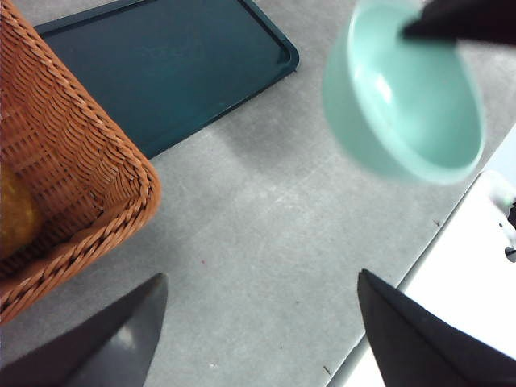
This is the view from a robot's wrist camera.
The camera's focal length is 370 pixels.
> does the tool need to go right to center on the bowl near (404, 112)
yes
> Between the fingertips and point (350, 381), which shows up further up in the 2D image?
the fingertips
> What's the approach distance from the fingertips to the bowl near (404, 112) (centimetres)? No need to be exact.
19 cm
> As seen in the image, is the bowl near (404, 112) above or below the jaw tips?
above
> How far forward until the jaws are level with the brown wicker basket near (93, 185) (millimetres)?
171 mm
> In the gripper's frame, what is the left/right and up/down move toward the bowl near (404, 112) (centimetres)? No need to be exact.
right: 11 cm; up: 3 cm
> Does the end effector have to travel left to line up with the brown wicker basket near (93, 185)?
yes
